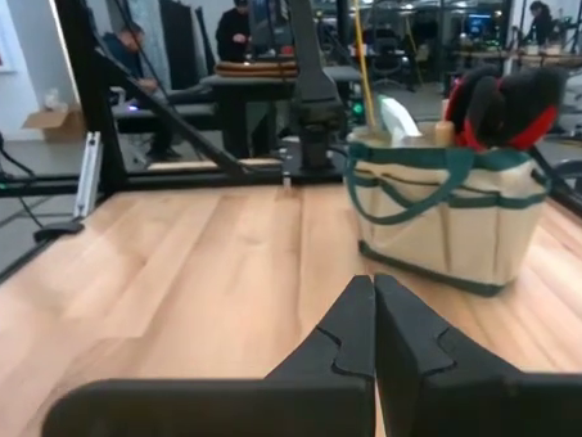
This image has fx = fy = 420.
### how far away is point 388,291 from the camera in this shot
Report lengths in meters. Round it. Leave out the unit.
0.09

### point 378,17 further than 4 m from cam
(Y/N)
Y

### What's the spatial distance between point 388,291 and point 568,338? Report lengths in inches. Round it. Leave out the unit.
13

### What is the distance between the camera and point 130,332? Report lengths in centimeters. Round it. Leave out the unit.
39

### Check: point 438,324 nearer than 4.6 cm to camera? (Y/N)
N

